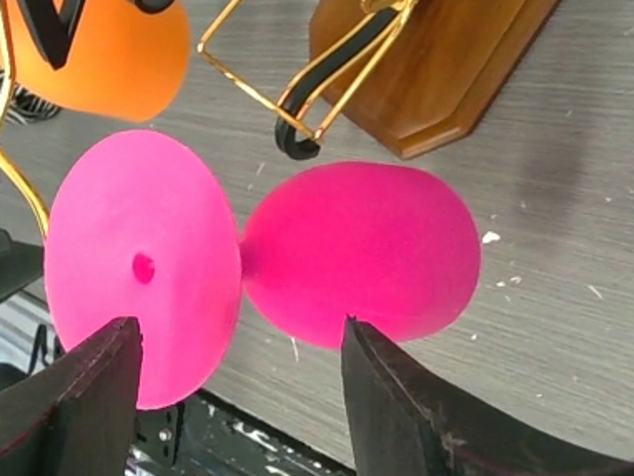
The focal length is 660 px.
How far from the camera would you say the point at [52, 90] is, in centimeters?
33.4 cm

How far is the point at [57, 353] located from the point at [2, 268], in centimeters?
28.7 cm

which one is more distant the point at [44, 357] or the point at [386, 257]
the point at [44, 357]

